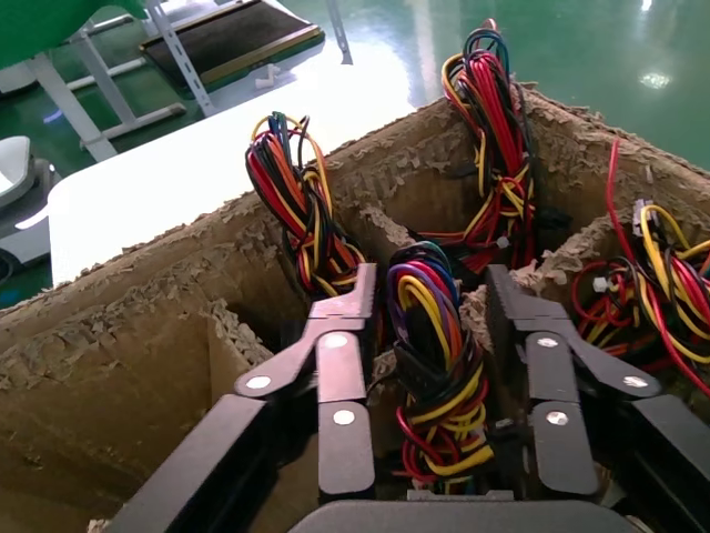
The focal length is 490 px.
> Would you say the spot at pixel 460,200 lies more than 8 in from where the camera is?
yep
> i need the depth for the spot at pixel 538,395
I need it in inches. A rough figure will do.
4 in
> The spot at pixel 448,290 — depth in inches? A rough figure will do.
6 in
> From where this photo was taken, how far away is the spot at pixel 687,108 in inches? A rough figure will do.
62 in
